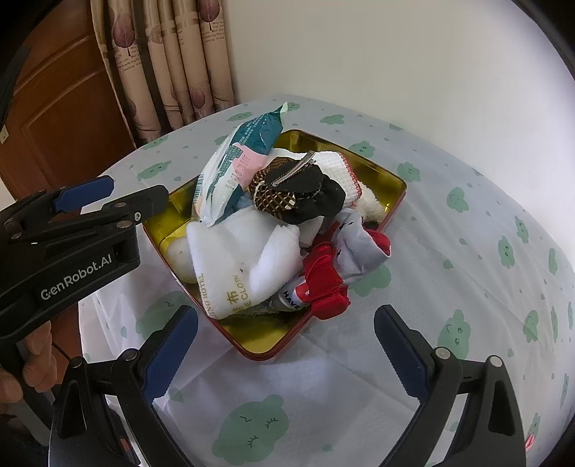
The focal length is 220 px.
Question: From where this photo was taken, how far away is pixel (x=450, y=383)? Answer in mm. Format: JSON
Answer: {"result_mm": 46}

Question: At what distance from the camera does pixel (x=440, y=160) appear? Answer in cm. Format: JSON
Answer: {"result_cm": 33.7}

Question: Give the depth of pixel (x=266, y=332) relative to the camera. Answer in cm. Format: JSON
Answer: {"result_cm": 17.2}

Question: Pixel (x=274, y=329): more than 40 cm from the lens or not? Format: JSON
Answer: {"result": false}

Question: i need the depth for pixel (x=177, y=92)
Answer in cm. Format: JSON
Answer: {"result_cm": 56.5}

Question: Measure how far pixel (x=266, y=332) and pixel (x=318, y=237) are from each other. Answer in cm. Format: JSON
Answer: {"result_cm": 8.9}

